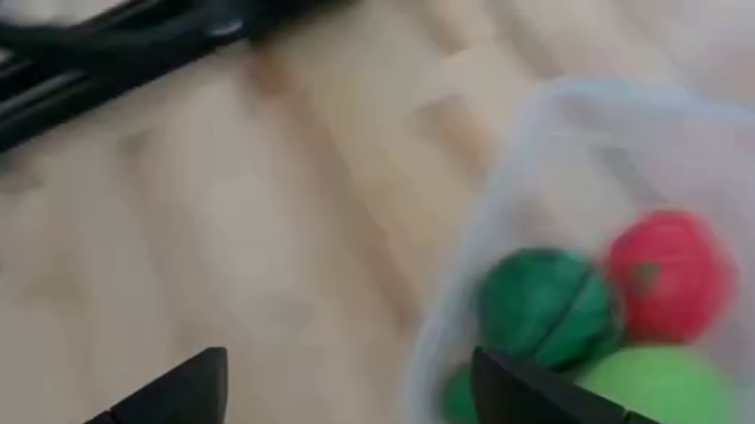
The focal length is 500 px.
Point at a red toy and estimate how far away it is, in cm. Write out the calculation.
Pixel: (669, 276)
Endpoints: (649, 214), (693, 339)
Apparent size = sqrt((693 - 649)**2 + (339 - 214)**2) = 133 px
Actual size ~ 5.9 cm
Depth = focal length * actual size / apparent size = 500 * 5.9 / 133 = 22.2 cm
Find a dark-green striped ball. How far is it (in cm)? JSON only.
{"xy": [546, 309], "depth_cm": 20.1}
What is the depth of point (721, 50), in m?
0.302
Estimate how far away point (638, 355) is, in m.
0.185
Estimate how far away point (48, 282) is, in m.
0.339
